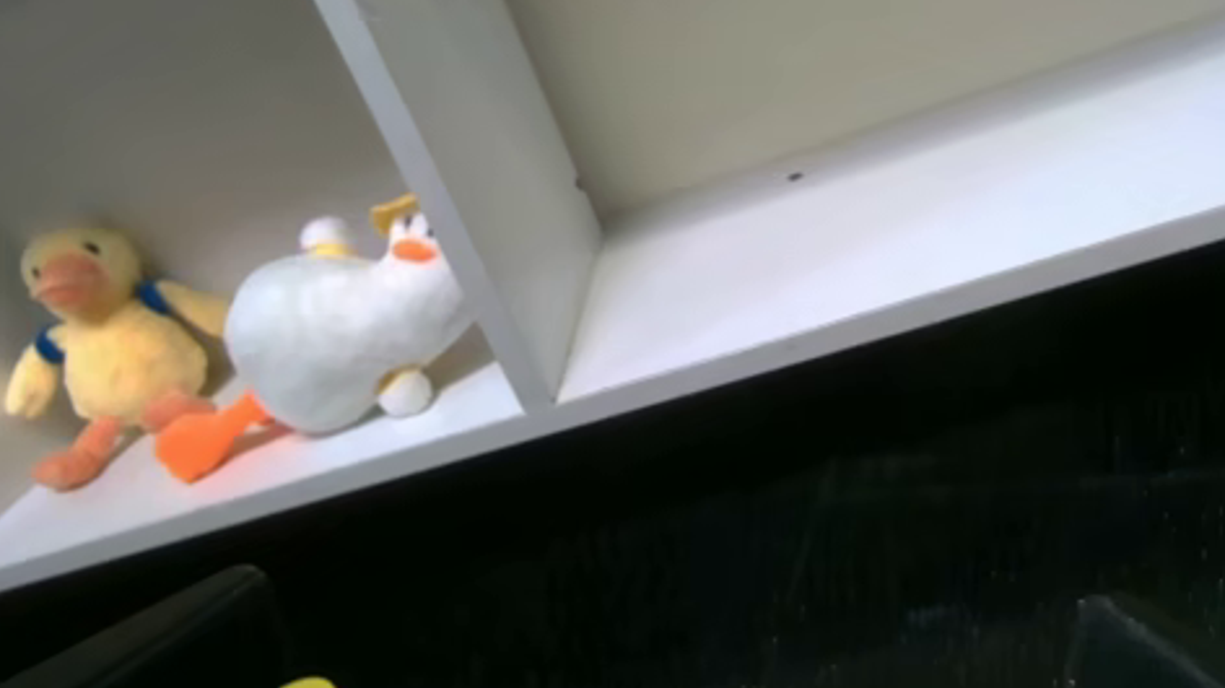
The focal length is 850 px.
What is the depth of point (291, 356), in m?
0.342
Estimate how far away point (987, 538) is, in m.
0.310
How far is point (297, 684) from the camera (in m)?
0.352
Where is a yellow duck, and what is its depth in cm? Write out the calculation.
Position in the image: (128, 356)
Edges: (103, 468), (129, 241)
Apparent size = sqrt((129 - 103)^2 + (468 - 241)^2) = 228 px
True size: about 11.7 cm
Depth = focal length * true size / apparent size = 850 * 11.7 / 228 = 43.6 cm
